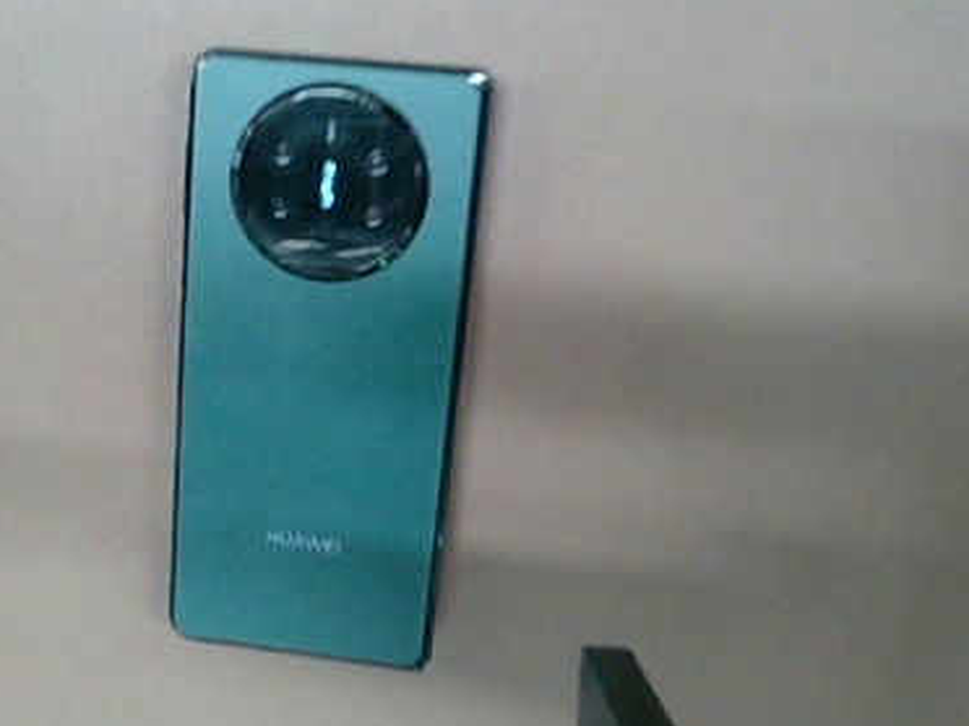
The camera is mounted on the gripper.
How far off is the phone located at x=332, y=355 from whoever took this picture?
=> approximately 25.6 cm
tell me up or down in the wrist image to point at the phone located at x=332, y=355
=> up
